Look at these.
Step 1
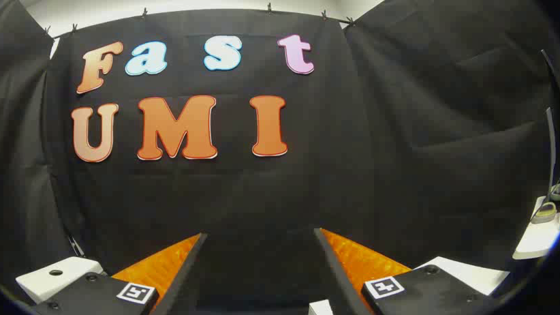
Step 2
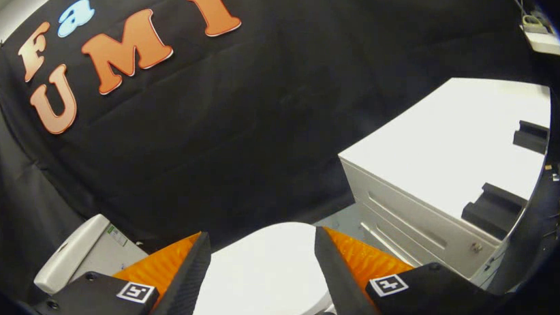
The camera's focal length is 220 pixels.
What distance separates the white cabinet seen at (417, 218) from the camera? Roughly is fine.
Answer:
12 inches.
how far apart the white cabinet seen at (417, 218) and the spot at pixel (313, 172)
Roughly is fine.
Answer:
33 inches.
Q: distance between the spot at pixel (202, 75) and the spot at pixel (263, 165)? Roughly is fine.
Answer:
21 inches.
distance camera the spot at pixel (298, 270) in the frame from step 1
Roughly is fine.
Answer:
41 inches.
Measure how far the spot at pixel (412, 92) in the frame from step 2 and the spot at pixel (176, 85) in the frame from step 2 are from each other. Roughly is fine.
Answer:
44 inches.
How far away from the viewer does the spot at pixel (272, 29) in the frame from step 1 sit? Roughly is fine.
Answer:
49 inches.
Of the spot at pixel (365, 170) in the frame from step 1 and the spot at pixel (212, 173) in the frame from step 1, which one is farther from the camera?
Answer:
The spot at pixel (365, 170) in the frame from step 1.
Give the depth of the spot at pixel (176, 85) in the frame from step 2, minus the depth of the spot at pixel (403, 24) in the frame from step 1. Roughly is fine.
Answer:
-7 inches.
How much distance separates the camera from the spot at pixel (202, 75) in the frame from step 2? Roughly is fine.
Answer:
33 inches.
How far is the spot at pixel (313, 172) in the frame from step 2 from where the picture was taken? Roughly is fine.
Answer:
44 inches.
